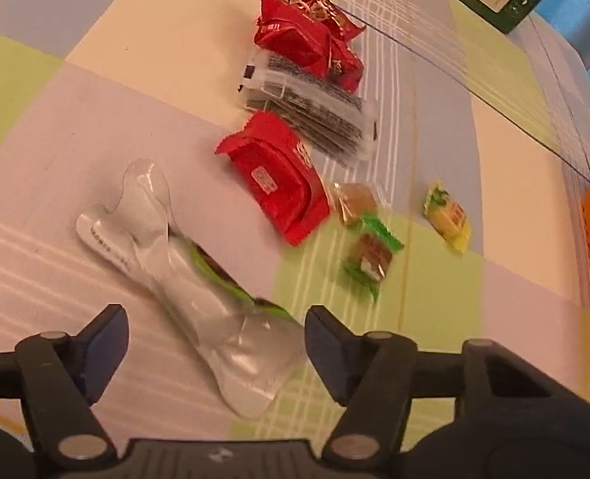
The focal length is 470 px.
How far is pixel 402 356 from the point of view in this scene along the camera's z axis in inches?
3.78

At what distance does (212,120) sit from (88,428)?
20.7 centimetres

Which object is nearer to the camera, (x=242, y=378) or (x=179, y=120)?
(x=242, y=378)

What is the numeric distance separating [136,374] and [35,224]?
78 millimetres

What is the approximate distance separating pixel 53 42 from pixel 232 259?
155 mm

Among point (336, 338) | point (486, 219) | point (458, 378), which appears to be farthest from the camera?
point (486, 219)

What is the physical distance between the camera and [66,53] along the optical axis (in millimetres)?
216

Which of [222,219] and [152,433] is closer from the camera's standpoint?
[152,433]

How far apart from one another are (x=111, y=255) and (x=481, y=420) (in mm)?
157

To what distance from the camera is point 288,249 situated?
237mm

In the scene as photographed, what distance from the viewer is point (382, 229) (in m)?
0.257

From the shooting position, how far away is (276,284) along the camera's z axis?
0.744 feet

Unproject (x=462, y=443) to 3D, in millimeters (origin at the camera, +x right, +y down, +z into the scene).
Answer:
(27, 31, 64)

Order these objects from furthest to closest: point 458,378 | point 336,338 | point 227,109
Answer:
point 227,109
point 336,338
point 458,378

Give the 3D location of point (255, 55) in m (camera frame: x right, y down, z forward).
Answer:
(-0.021, -0.109, 0.261)

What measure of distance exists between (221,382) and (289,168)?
105mm

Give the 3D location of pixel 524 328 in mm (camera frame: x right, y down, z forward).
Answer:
(173, 68, 313)

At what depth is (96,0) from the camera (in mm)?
239

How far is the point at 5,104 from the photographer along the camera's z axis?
0.189 m

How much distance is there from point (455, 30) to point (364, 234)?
1.064ft

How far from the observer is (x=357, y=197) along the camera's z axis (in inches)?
10.29

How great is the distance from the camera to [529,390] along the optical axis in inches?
3.20

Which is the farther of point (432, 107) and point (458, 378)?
point (432, 107)
